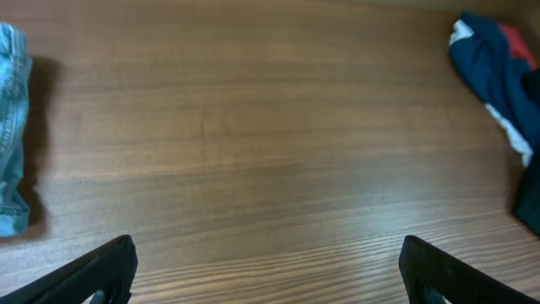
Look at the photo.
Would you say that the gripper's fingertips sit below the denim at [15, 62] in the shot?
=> Yes.
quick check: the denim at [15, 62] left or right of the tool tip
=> Left for the denim at [15, 62].
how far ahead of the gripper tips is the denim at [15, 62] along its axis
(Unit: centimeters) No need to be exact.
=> Something like 27 cm.
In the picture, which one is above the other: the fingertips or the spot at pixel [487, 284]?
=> The fingertips appear above the spot at pixel [487, 284] in the picture.
